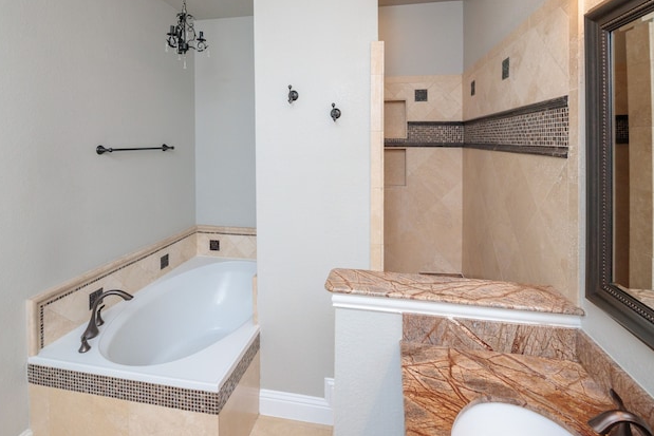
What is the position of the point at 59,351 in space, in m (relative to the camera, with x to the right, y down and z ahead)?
(-1.34, 0.67, 1.92)

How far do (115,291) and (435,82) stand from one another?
266 centimetres

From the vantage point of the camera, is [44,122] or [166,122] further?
[166,122]

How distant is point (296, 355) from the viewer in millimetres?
2263

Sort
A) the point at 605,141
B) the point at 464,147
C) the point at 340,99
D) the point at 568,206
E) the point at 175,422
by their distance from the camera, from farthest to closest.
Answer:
the point at 464,147 → the point at 340,99 → the point at 175,422 → the point at 568,206 → the point at 605,141

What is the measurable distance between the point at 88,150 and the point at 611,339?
2556 millimetres

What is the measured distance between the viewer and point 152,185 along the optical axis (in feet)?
9.38

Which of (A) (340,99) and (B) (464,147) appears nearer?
(A) (340,99)

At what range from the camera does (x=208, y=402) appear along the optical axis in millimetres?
1716

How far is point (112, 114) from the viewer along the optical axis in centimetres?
242

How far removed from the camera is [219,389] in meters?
1.73

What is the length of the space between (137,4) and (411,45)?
6.61ft

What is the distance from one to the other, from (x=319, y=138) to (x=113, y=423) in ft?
5.66

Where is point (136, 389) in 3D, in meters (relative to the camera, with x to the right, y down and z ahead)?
(-0.87, 0.79, 1.77)

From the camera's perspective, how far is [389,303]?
4.18 ft

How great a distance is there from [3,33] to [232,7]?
1687mm

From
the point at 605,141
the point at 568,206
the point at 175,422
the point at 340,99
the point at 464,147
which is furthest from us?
the point at 464,147

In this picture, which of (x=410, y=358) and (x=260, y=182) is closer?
(x=410, y=358)

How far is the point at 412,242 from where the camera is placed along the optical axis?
10.5 ft

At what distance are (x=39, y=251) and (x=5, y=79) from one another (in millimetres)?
812

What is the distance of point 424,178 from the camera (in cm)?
312

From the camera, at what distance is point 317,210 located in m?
2.17

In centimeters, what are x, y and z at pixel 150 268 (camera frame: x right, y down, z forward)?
(-130, 37, 283)
